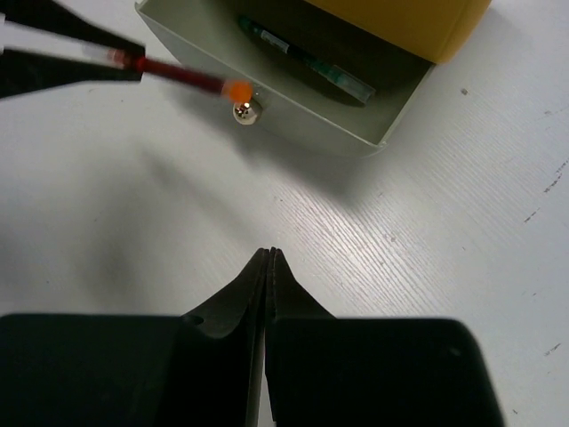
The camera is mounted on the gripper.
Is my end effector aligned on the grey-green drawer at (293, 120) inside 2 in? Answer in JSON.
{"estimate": true}

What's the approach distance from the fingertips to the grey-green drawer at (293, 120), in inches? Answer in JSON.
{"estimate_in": 5.5}

